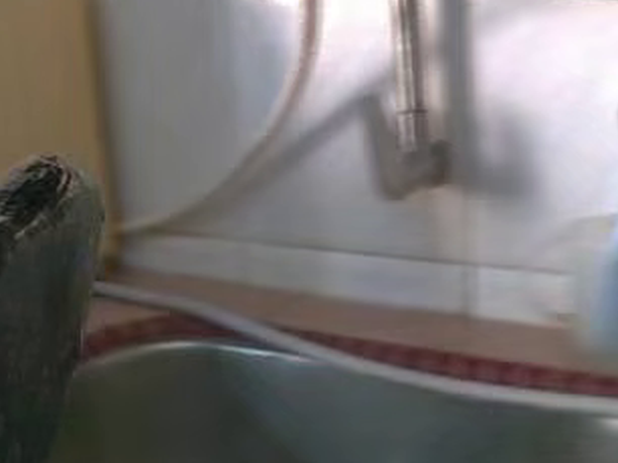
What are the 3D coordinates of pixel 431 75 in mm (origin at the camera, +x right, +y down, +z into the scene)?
(83, -106, 544)

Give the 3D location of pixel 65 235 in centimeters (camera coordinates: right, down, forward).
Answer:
(-2.6, 0.0, 8.6)

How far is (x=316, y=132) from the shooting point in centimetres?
60.3

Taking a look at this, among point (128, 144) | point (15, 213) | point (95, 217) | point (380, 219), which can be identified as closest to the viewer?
point (15, 213)

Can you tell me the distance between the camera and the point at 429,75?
1.781 ft

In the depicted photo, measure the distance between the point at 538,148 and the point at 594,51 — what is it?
0.071 meters

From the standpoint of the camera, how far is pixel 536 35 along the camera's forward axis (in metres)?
0.507

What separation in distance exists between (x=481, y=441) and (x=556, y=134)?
195mm

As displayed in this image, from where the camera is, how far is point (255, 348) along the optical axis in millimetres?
568

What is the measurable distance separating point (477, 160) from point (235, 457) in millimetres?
269

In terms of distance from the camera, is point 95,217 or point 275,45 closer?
point 95,217

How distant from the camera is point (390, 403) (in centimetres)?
51.9

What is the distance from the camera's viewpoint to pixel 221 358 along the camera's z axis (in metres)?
0.581

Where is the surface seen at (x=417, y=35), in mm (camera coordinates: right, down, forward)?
(70, -128, 521)

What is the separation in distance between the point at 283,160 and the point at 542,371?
246 mm

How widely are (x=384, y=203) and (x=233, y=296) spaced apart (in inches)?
5.67

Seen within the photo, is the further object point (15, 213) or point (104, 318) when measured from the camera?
point (104, 318)

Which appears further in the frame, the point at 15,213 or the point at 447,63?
the point at 447,63

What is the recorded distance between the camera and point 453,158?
1.825 feet

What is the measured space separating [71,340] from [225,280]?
590 millimetres

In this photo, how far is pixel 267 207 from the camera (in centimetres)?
64.2

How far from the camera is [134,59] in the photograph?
67.0 cm

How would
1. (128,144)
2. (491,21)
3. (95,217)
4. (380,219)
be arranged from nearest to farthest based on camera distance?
(95,217) → (491,21) → (380,219) → (128,144)
